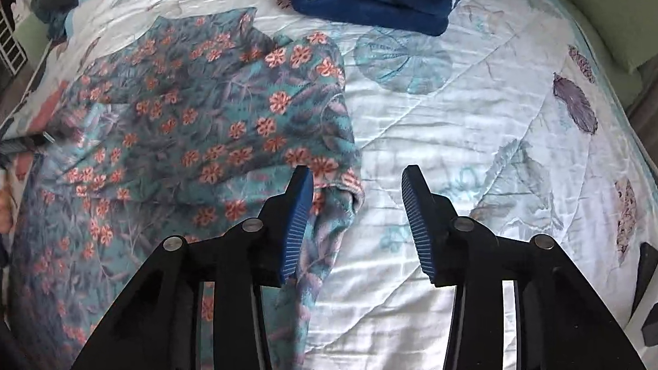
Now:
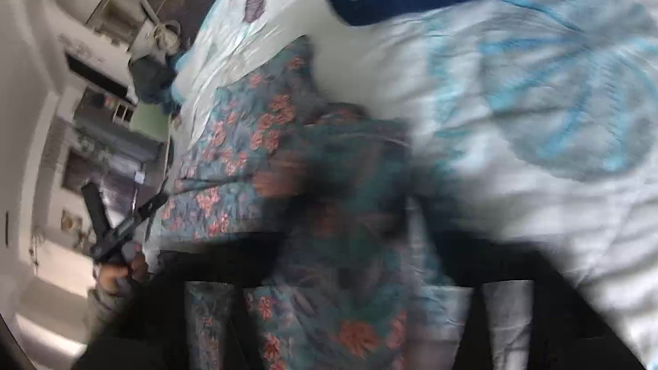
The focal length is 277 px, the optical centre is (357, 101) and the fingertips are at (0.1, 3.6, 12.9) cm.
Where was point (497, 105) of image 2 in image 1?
[359, 61]
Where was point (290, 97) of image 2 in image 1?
[231, 37]
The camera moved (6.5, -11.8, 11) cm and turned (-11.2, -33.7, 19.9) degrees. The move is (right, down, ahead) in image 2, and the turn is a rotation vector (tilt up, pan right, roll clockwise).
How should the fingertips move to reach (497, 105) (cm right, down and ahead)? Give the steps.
Match in image 1: (359, 61)
Lens distortion: noticeable, but triangulation still works here
Without the rotation = (359, 61) rotated by (11.2, 33.7, -19.9) degrees = (516, -42)
Parallax in y = -42 - 105 = -147 px
Pixels from centre = -42 - 101 = -143 px
Depth = (focal length · move down - pixels from centre · move ahead) / parallax = (277 · (-11.8) - (-143) · 11) / (-147) = (-3268.6 - (-1573)) / (-147) = -1695.6 / (-147) = 11.5 cm
Right of the camera ≈ 6.3 cm
Down from the camera ≈ 0.2 cm
Offset = (right, down, depth) - fingertips = (6.3, 0.2, 11.5) - (0.1, 3.6, 12.9) = (6.2, -3.4, -1.4) cm
Between the fingers? no
